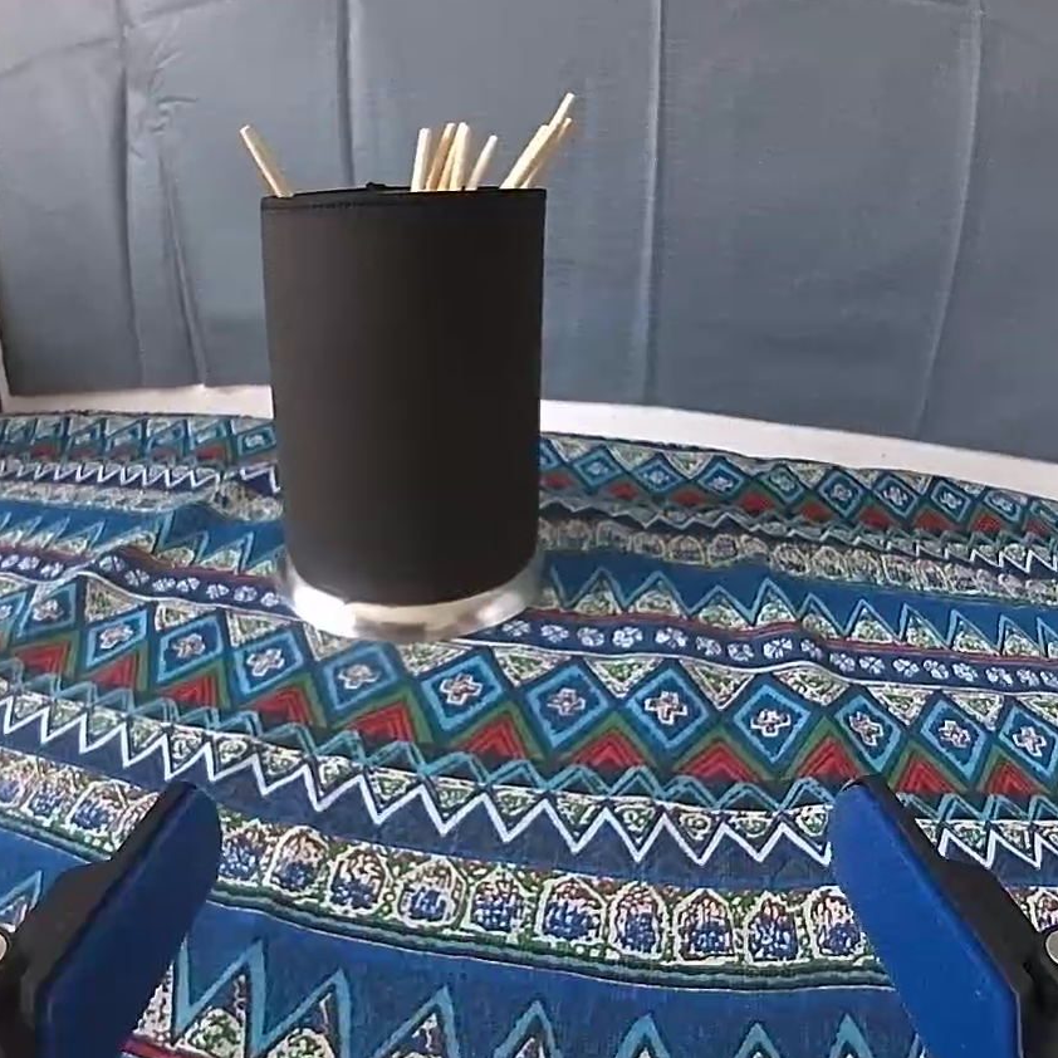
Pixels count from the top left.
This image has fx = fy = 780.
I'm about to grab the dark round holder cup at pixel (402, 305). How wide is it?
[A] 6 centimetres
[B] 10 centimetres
[B] 10 centimetres
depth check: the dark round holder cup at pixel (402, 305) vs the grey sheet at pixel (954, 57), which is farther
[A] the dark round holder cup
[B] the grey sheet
[B] the grey sheet
